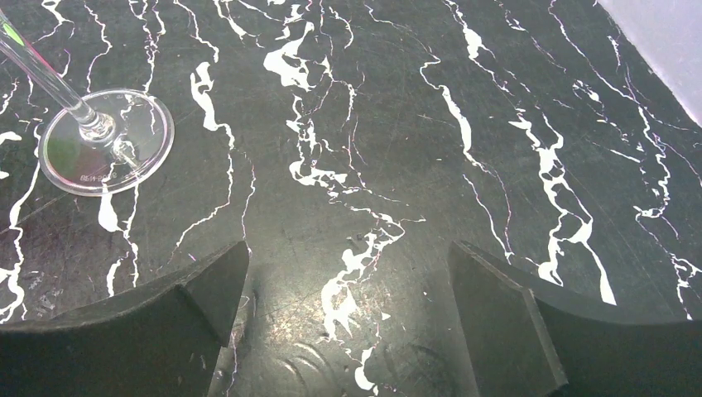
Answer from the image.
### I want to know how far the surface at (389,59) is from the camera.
about 232 mm

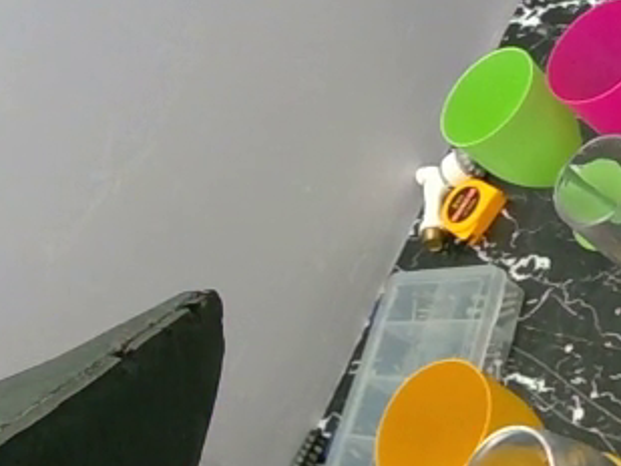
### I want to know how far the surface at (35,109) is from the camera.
about 708 mm

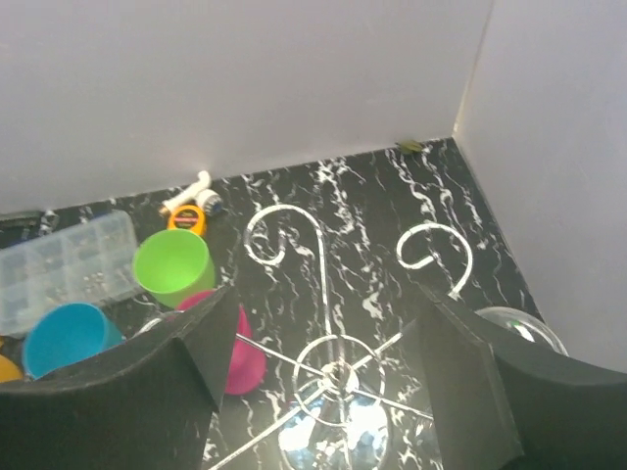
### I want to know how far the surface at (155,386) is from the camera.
about 86 mm

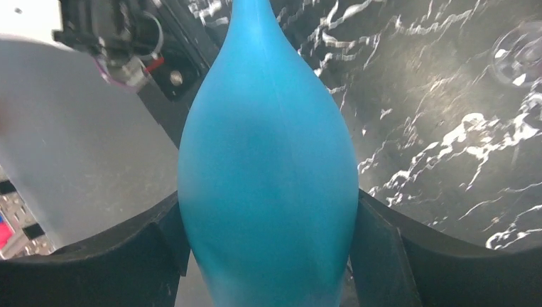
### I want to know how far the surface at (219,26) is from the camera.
about 434 mm

